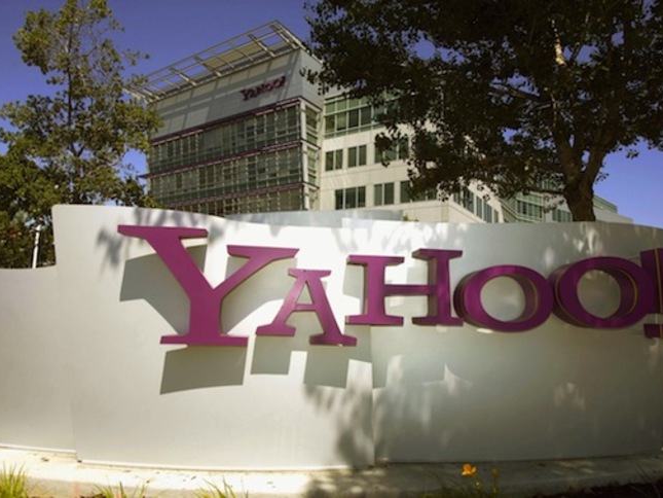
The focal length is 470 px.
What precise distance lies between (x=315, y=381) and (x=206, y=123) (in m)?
41.2

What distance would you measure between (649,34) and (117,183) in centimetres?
1623

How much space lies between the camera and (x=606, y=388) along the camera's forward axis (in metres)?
6.56

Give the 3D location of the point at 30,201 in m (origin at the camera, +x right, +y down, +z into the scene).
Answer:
(-10.56, -1.68, 16.58)

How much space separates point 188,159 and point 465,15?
38881mm

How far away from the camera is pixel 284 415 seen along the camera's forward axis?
575 centimetres

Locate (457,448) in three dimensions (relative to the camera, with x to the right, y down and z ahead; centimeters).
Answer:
(168, 264, 625)

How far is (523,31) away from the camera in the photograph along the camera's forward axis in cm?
995

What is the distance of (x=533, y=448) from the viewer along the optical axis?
633cm

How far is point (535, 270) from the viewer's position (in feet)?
21.4

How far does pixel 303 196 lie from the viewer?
3726 cm

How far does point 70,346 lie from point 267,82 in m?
37.2

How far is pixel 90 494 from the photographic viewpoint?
5089 millimetres

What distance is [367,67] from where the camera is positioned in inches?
425

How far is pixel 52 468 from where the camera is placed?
5.49 metres

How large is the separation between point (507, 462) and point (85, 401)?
17.7ft

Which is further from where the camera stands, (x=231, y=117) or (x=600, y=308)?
(x=231, y=117)

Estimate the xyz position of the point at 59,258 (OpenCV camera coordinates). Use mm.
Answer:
(-3315, 119, 5753)

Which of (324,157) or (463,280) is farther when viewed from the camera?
(324,157)

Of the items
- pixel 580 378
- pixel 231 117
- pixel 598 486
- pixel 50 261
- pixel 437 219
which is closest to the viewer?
pixel 598 486

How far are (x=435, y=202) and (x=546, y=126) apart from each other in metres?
22.3

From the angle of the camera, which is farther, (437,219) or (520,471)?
(437,219)

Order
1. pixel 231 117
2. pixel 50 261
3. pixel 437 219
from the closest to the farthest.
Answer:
pixel 50 261 < pixel 437 219 < pixel 231 117
